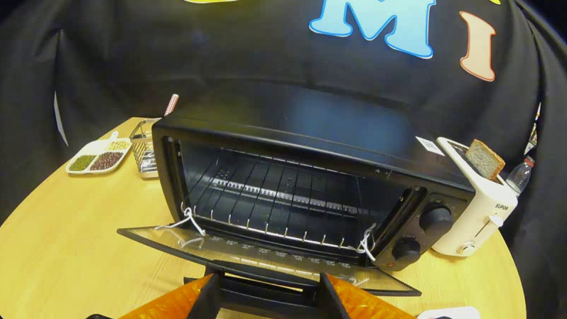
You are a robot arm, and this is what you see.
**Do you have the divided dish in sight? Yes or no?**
Yes

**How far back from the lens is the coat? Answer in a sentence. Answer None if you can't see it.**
None

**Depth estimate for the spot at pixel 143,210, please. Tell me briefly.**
Maybe 340 millimetres.

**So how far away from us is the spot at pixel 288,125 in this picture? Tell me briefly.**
221 millimetres from the camera.

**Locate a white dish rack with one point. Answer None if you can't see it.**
None

